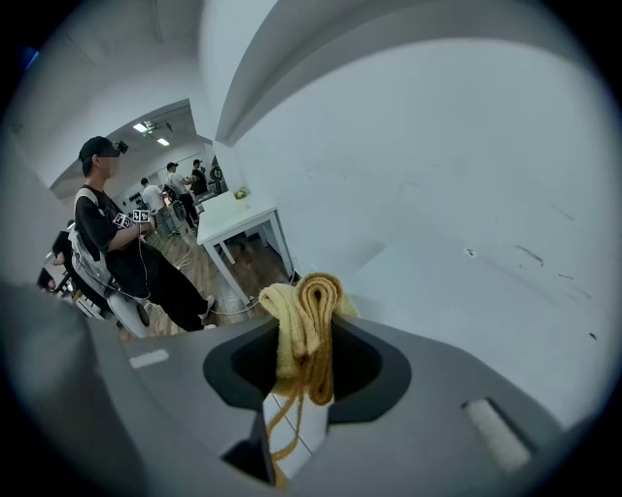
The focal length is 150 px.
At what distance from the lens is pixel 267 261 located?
5.828 ft

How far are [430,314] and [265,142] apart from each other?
97.7 cm

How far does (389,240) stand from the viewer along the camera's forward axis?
38.7 cm

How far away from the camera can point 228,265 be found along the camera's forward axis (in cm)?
184.7

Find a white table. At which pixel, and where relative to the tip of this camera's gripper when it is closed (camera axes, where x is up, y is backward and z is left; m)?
(238, 218), offset (0.236, -0.879, 0.514)

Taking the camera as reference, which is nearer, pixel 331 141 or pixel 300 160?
pixel 331 141

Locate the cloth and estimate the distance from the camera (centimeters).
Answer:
(306, 321), 8.7 centimeters

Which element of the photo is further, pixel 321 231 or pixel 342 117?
pixel 321 231

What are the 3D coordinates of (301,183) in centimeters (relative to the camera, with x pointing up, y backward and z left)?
(27.2, -63.3, 4.2)

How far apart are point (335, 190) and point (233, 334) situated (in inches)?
19.33

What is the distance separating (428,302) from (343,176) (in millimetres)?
407

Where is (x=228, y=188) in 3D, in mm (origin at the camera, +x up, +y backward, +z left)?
(741, -1741, 1095)

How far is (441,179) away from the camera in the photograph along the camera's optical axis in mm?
214

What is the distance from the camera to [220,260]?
0.970 meters

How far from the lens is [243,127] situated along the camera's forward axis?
35.35 inches

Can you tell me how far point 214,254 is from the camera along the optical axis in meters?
0.923

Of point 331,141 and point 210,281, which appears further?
point 210,281

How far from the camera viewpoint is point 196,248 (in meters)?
2.475

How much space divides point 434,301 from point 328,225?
519mm
